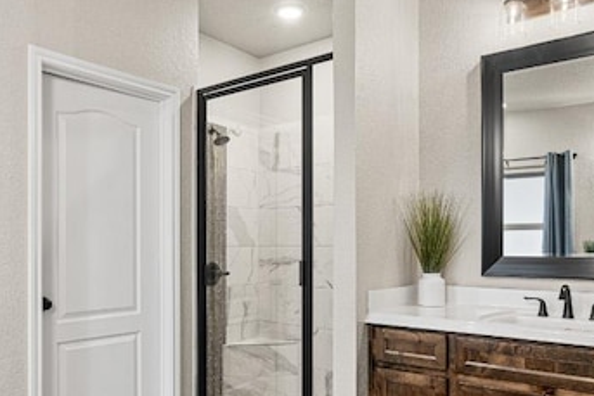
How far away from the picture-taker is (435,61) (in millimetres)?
2920

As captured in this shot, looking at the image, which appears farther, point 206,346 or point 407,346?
point 206,346

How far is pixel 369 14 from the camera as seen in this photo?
256 cm

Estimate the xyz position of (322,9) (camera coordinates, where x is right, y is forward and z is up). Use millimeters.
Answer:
(173, 3589, 1228)

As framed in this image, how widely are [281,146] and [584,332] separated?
1.76 meters

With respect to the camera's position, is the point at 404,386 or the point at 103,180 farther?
the point at 103,180

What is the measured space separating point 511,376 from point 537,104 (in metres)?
1.35

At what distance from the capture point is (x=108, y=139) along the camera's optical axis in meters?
2.86

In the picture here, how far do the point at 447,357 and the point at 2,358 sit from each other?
1.92 meters

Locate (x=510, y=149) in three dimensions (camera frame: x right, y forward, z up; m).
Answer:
(1.07, 2.65, 0.23)

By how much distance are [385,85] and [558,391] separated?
1.57m

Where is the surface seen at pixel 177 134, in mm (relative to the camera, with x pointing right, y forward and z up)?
(-692, 3107, 362)

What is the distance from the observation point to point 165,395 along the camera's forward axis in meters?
2.94

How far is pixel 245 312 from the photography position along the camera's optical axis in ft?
10.2

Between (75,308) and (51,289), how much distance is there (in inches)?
6.3

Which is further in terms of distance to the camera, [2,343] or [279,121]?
[279,121]

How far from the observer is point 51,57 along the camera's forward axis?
254 cm

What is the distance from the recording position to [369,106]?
2507 mm

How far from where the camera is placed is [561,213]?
8.16 ft

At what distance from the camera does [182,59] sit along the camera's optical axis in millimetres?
3229

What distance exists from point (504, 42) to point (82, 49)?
211 centimetres
